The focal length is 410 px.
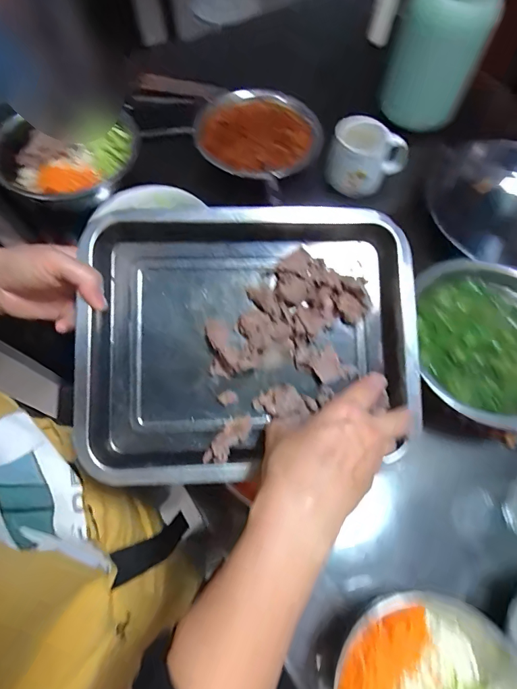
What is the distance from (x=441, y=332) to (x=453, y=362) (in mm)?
41

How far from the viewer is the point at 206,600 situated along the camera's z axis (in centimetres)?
23.2

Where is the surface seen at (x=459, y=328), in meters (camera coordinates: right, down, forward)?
(0.262, -0.021, 0.531)

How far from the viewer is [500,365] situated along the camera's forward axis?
51.8 cm

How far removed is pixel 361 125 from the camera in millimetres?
659

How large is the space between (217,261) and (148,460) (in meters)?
0.191

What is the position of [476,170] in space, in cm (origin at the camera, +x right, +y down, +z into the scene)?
(37.1, -29.7, 69.5)

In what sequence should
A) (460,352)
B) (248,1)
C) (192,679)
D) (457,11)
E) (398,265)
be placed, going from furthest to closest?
(248,1)
(457,11)
(460,352)
(398,265)
(192,679)

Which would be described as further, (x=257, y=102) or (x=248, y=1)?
(x=248, y=1)

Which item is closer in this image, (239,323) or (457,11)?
(239,323)

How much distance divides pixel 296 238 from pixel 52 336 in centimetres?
62.4

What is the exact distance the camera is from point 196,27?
2.175 meters

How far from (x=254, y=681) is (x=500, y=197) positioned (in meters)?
0.773

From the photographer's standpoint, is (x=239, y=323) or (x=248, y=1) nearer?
(x=239, y=323)

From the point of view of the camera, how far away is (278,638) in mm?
221

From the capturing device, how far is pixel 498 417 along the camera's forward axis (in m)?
0.456

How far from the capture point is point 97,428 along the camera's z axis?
0.350 m

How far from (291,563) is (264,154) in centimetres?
63.7

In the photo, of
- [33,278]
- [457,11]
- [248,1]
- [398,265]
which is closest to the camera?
[33,278]

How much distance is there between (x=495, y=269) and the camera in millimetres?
551

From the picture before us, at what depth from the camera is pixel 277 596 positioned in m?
0.226

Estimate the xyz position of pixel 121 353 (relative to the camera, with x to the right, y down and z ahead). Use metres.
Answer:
(-0.124, 0.008, 0.370)
